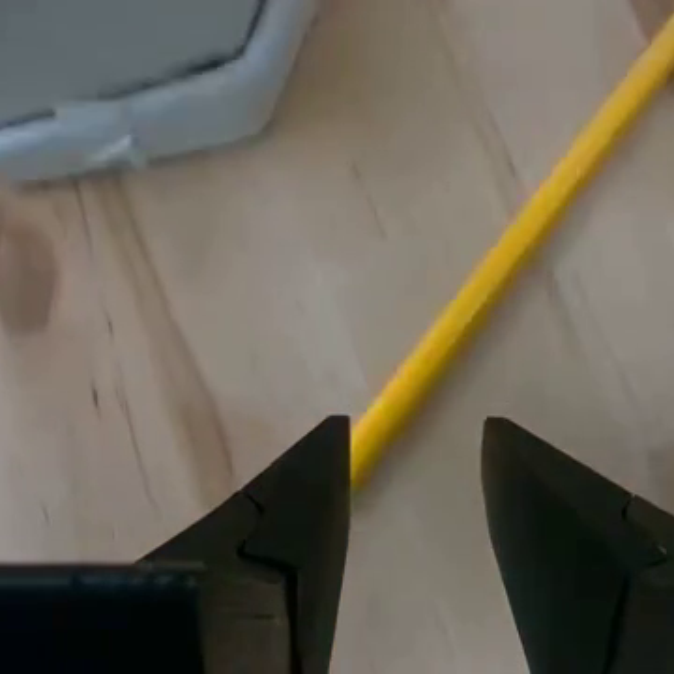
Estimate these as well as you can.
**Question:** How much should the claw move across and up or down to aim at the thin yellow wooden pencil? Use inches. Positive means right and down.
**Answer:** (0.0, -0.2)

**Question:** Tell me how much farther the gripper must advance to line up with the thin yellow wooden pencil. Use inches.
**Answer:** 0.9

